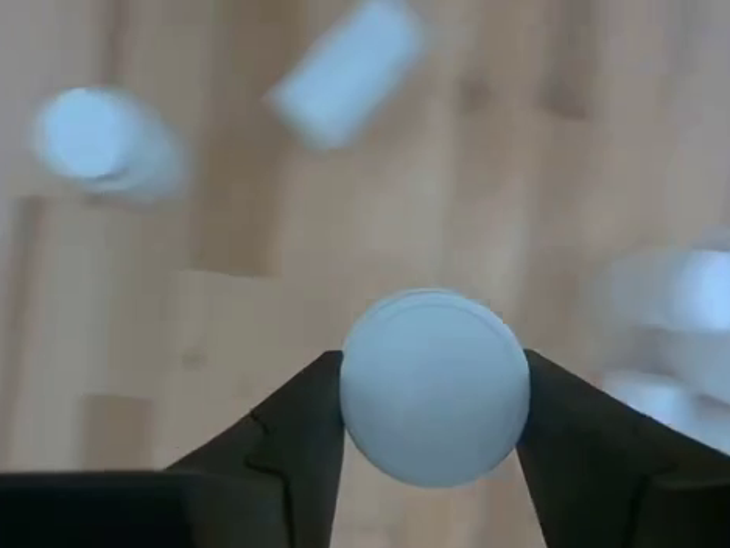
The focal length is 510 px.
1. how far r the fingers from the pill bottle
1.8 centimetres.
